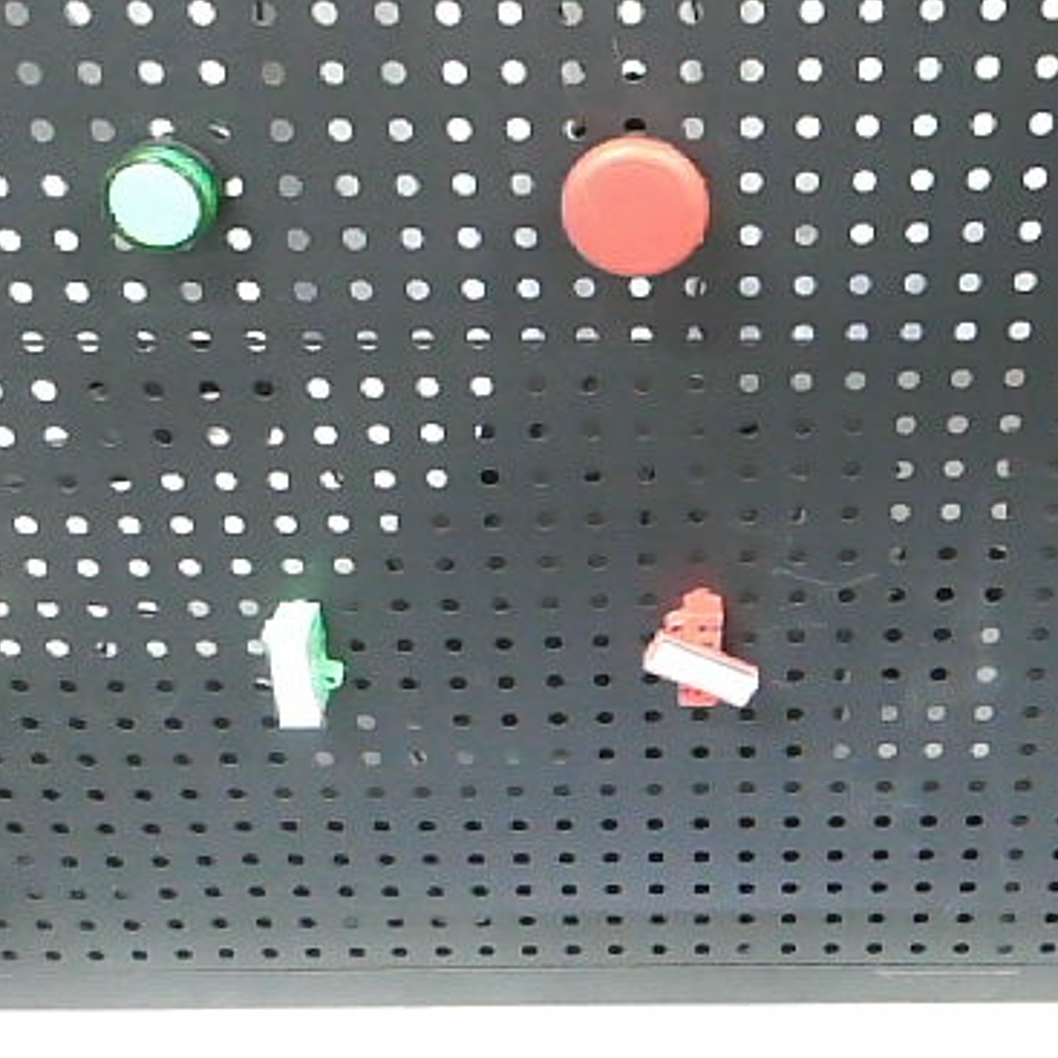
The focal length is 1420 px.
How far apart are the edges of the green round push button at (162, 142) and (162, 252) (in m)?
0.03
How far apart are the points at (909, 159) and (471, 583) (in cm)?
19.1
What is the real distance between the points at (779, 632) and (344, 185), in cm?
19.7
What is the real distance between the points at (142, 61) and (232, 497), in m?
0.14
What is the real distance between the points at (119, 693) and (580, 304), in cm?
21.2
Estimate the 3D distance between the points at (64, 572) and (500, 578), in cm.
13.7
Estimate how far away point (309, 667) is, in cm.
44.3
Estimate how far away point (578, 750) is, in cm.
48.0
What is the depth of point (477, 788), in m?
0.49
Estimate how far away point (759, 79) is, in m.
0.38
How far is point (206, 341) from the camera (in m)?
0.41
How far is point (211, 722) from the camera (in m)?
0.48
